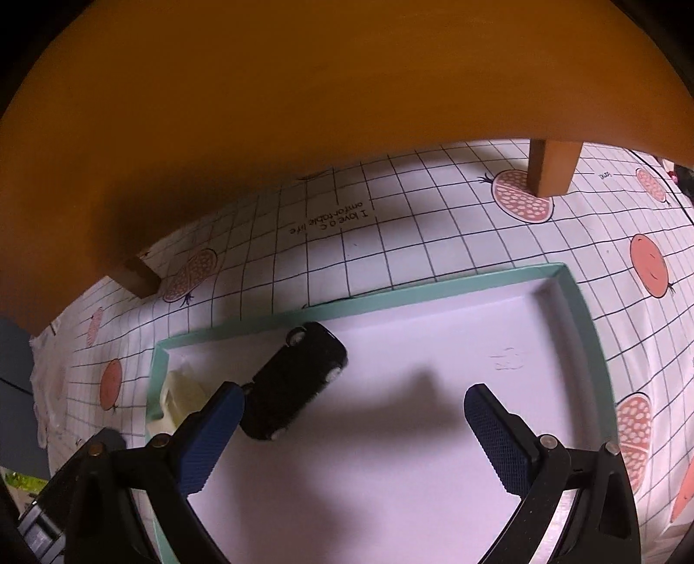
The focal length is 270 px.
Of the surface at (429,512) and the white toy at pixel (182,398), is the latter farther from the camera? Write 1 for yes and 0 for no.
1
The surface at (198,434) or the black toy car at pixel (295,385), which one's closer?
surface at (198,434)
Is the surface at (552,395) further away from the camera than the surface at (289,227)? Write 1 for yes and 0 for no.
0
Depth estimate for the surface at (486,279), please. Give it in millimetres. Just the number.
133
